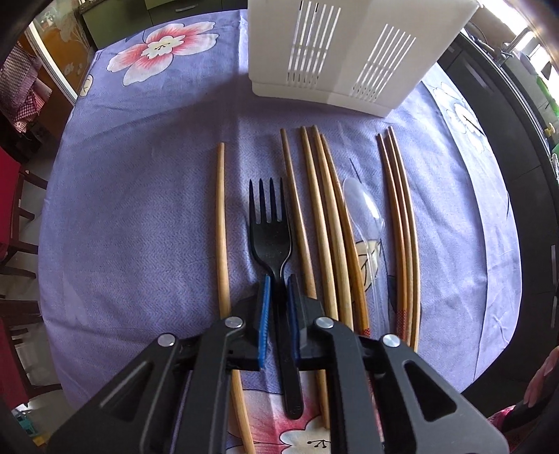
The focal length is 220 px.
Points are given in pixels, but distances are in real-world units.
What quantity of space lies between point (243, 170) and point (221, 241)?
0.050 m

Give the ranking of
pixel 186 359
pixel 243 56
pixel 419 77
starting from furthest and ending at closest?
pixel 243 56 > pixel 419 77 > pixel 186 359

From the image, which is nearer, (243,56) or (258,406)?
(258,406)

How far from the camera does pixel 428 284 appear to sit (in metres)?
0.138

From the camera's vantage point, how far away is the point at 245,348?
2.72 inches

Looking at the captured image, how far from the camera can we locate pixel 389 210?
14.7cm

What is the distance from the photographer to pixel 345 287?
0.419 feet

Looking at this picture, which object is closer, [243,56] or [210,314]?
[210,314]

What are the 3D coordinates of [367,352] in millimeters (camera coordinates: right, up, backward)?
(34, -47, -67)

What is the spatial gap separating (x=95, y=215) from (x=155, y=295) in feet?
0.278

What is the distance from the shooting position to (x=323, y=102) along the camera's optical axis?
0.524 ft

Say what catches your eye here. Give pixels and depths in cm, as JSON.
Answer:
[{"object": "white holder", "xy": [349, 52], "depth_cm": 10.2}, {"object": "black fork", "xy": [270, 223], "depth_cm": 13.5}]

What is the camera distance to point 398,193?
14.9 centimetres

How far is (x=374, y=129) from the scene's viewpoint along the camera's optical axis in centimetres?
16.2

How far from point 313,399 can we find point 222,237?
12.8 cm

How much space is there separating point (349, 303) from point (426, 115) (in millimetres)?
230

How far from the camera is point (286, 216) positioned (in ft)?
0.449

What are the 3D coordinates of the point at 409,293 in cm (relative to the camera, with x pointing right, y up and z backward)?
(9.6, -4.7, -13.0)
